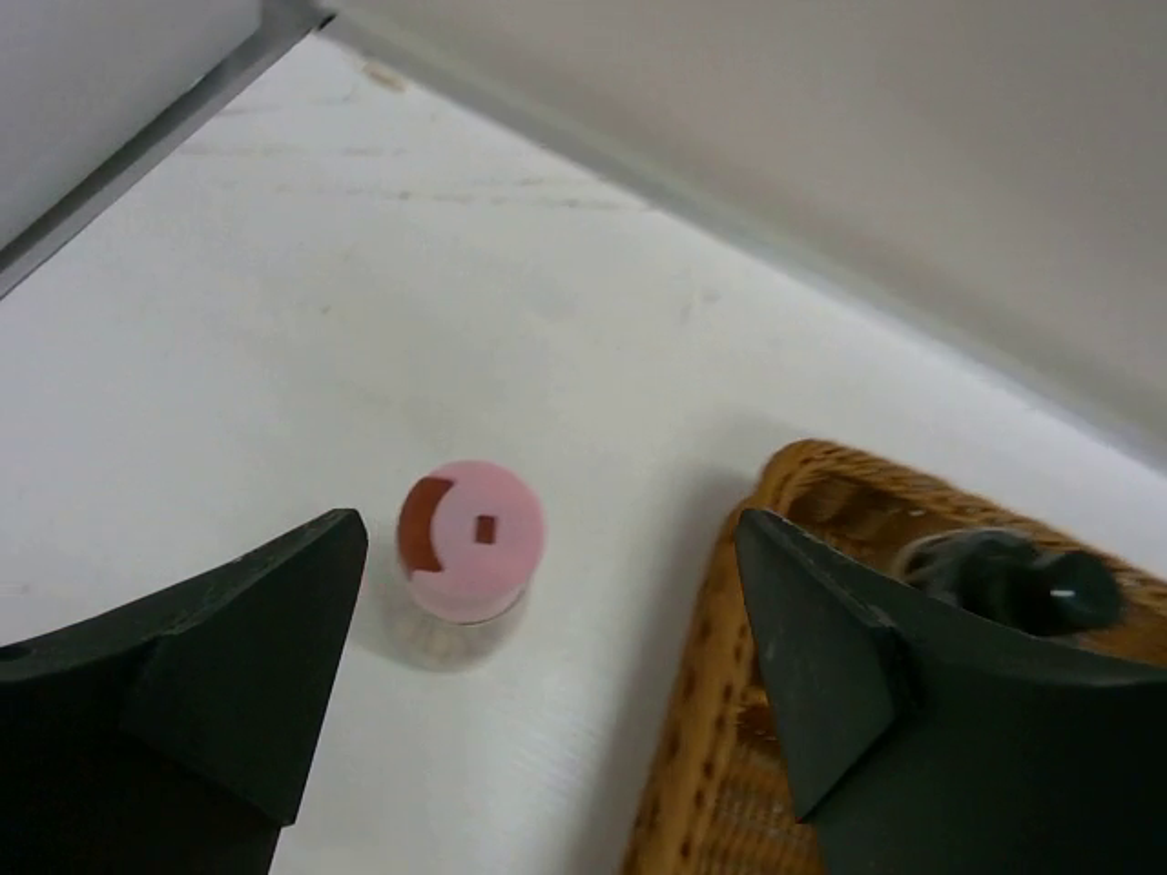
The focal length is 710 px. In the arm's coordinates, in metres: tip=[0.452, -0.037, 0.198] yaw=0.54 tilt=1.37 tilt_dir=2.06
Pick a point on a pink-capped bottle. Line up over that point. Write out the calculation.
Pink-capped bottle: at (471, 533)
Where the gripper would land: (454, 674)
Gap right in the image ≈ -0.008 m, after correcting for the viewing angle (in raw pixels, the point is right of the landing spot)
Gap up in the image ≈ 0.025 m
Image right, in the arm's axes = (cos(yaw), sin(yaw)) = (cos(0.54), sin(0.54)) = (0.858, 0.514)
Image up, in the arm's axes = (-sin(yaw), cos(yaw)) = (-0.514, 0.858)
Move = gap right × image right + gap up × image up = -0.008 × (0.858, 0.514) + 0.025 × (-0.514, 0.858) = (-0.020, 0.017) m
New position = tip + move = (0.452, -0.037) + (-0.020, 0.017) = (0.432, -0.020) m
Length of the move = √((-0.020)² + 0.017²) = 0.026 m
Already lined up (within 0.02 m)? 0.026 ≥ 0.02, so no
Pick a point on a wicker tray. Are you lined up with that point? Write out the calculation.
Wicker tray: at (743, 833)
Where the gripper would land: (454, 674)
Gap right in the image ≈ 0.123 m
Gap up in the image ≈ -0.062 m
Image right, in the arm's axes = (cos(yaw), sin(yaw)) = (cos(0.54), sin(0.54)) = (0.858, 0.514)
Image up, in the arm's axes = (-sin(yaw), cos(yaw)) = (-0.514, 0.858)
Move = gap right × image right + gap up × image up = 0.123 × (0.858, 0.514) + (-0.062) × (-0.514, 0.858) = (0.137, 0.010) m
New position = tip + move = (0.452, -0.037) + (0.137, 0.010) = (0.589, -0.027) m
Length of the move = √(0.137² + 0.010²) = 0.137 m
Lined up (within 0.02 m)? 0.137 ≥ 0.02, so no
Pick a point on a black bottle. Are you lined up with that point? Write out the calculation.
Black bottle: at (1047, 593)
Where the gripper would land: (454, 674)
Gap right in the image ≈ 0.165 m
Gap up in the image ≈ 0.006 m
Image right, in the arm's axes = (cos(yaw), sin(yaw)) = (cos(0.54), sin(0.54)) = (0.858, 0.514)
Image up, in the arm's axes = (-sin(yaw), cos(yaw)) = (-0.514, 0.858)
Move = gap right × image right + gap up × image up = 0.165 × (0.858, 0.514) + 0.006 × (-0.514, 0.858) = (0.138, 0.090) m
New position = tip + move = (0.452, -0.037) + (0.138, 0.090) = (0.590, 0.053) m
Length of the move = √(0.138² + 0.090²) = 0.165 m
Lined up (within 0.02 m)? 0.165 ≥ 0.02, so no
